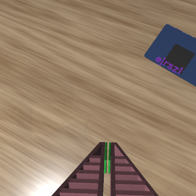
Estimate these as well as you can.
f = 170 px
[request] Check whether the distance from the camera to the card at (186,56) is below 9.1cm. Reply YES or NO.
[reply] NO
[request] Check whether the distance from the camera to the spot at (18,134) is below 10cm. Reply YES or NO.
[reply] NO
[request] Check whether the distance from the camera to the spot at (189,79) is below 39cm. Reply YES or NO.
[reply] YES
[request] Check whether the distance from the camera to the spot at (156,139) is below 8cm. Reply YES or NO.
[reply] NO
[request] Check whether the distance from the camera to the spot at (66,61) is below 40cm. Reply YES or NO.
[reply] YES
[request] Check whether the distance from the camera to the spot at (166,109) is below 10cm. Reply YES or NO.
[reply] NO
